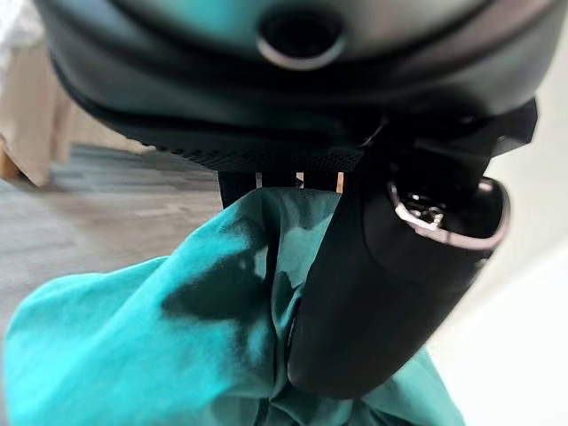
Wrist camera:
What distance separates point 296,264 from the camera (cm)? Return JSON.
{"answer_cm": 9.2}
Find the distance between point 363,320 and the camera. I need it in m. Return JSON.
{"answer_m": 0.072}
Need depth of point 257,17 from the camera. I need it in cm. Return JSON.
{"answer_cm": 3.8}
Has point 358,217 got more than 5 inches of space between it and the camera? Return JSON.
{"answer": false}
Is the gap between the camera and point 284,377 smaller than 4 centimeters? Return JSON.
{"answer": false}
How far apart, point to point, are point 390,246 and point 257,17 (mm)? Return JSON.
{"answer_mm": 49}
